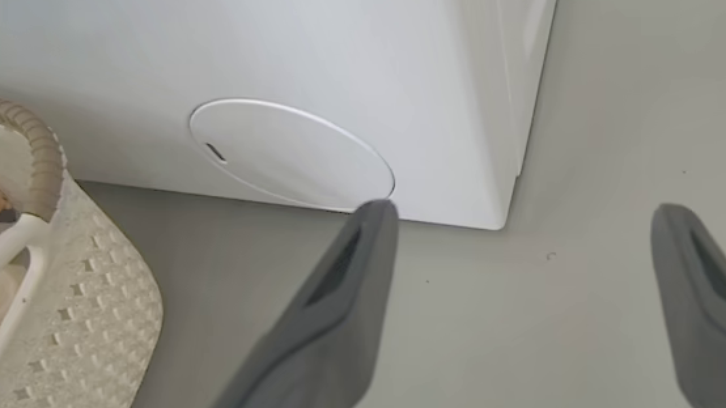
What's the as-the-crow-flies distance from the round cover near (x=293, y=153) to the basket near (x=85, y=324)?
The real-world distance between the round cover near (x=293, y=153) and the basket near (x=85, y=324) is approximately 12.7 centimeters.
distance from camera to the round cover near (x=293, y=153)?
From where the picture was taken, the round cover near (x=293, y=153) is about 34.9 centimeters away.
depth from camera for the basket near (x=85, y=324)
The photo places the basket near (x=85, y=324) at a depth of 35.5 centimeters.
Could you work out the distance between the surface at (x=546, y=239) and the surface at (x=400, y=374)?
distance from the surface at (x=546, y=239) to the surface at (x=400, y=374) is roughly 11.2 centimeters
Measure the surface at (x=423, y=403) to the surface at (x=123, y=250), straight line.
The surface at (x=123, y=250) lies at a distance from the surface at (x=423, y=403) of about 18.0 centimeters.
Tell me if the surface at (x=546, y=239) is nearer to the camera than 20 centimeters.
no
